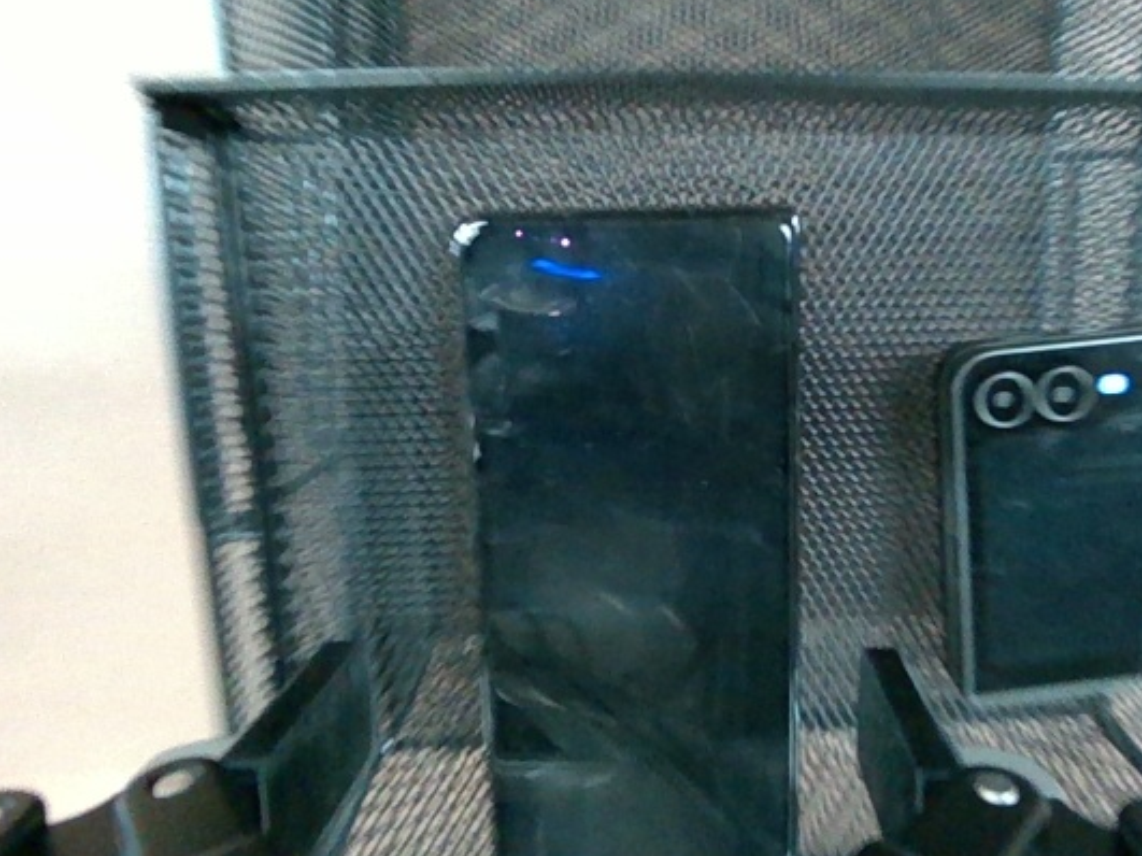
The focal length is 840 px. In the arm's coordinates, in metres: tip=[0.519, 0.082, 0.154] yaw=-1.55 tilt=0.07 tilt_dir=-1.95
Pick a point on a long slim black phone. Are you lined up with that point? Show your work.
Long slim black phone: pixel (629, 515)
Going straight down, the gripper lands at: (621, 625)
Offset right in the picture ≈ 0.003 m
Offset up in the picture ≈ 0.025 m
Picture right, in the arm's axes = (cos(yaw), sin(yaw)) = (cos(-1.55), sin(-1.55)) = (0.021, -1.000)
Picture up, in the arm's axes = (-sin(yaw), cos(yaw)) = (1.000, 0.021)
Move = offset right * picture right + offset up * picture up = 0.003 * (0.021, -1.000) + 0.025 * (1.000, 0.021) = (0.025, -0.002) m
Goal = tip + move = (0.519, 0.082) + (0.025, -0.002) = (0.544, 0.080) m
Distance to move = sqrt(0.025^2 + (-0.002)^2) = 0.025 m
Lined up (within 0.02 m)? 0.025 >= 0.02, so no
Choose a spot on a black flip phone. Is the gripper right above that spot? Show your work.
Black flip phone: pixel (1110, 515)
Going straight down, the gripper lands at: (621, 625)
Offset right in the picture ≈ 0.108 m
Offset up in the picture ≈ 0.022 m
Picture right, in the arm's axes = (cos(yaw), sin(yaw)) = (cos(-1.55), sin(-1.55)) = (0.021, -1.000)
Picture up, in the arm's axes = (-sin(yaw), cos(yaw)) = (1.000, 0.021)
Move = offset right * picture right + offset up * picture up = 0.108 * (0.021, -1.000) + 0.022 * (1.000, 0.021) = (0.024, -0.108) m
Goal = tip + move = (0.519, 0.082) + (0.024, -0.108) = (0.543, -0.026) m
Distance to move = sqrt(0.024^2 + (-0.108)^2) = 0.111 m
Lined up (within 0.02 m)? 0.111 >= 0.02, so no
